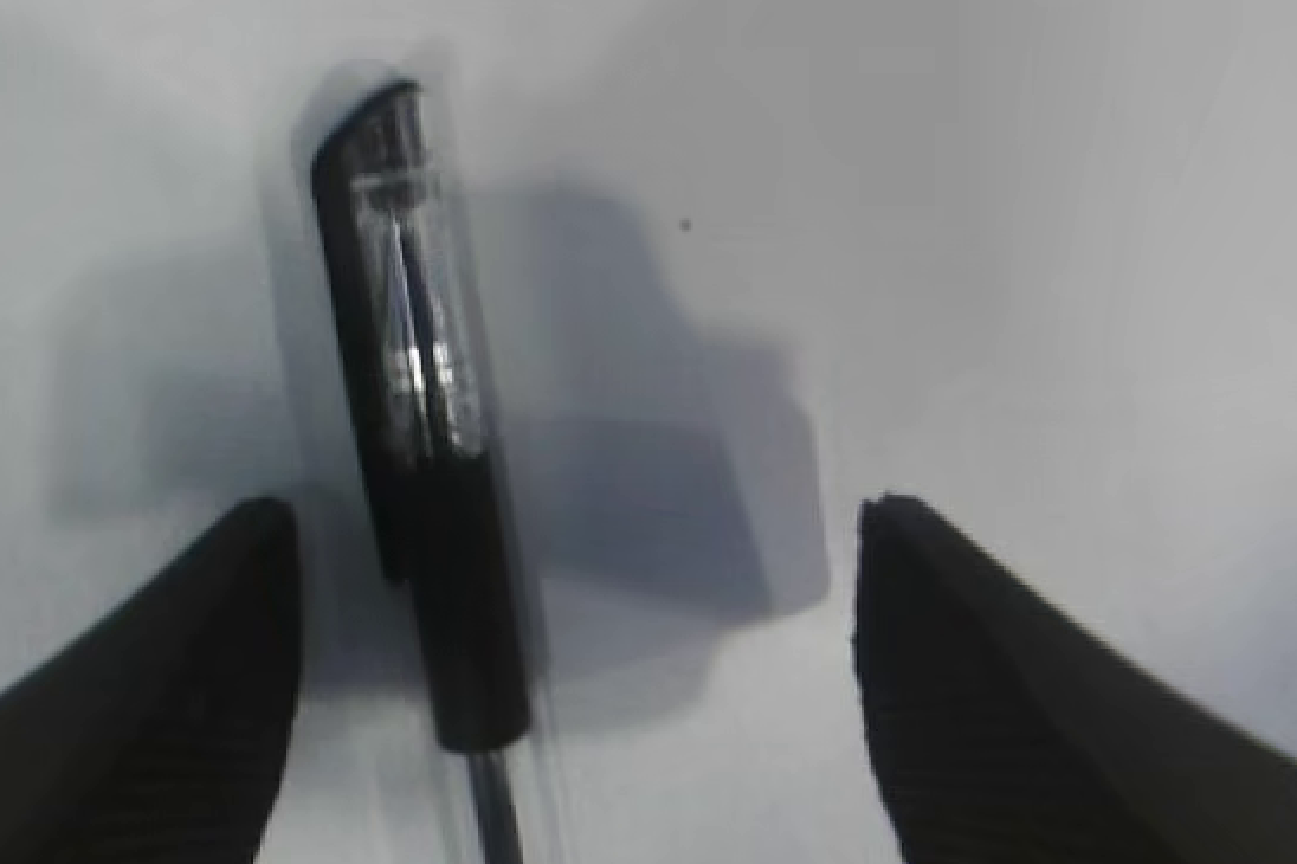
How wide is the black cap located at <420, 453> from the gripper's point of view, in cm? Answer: 1.4 cm wide.
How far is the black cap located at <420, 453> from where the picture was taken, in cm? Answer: 11.5 cm or so.
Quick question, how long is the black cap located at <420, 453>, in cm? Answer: I'd put the black cap located at <420, 453> at 6.7 cm.
